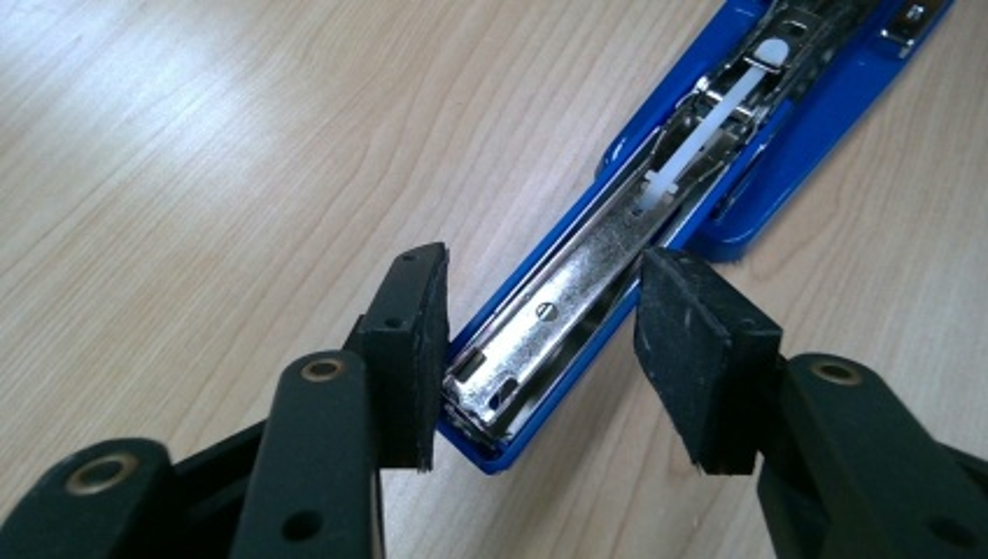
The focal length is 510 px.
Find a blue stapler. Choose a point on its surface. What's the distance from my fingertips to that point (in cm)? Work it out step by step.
Where the fingertips would meet: at (540, 308), depth ≈ 11.2 cm
Blue stapler: at (786, 66), depth ≈ 14.8 cm
Ahead = object depth - fingertip depth = 14.8 - 11.2 = 3.6 cm
Right of the fingertips ≈ 7.7 cm
Down from the fingertips ≈ -7.0 cm
Total distance = sqrt(ahead^2 + right^2 + down^2) = sqrt(3.6^2 + 7.7^2 + (-7.0)^2) = 11.0 cm
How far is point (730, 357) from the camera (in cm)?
7.1
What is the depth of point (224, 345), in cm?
15.0
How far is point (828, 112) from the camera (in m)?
0.15
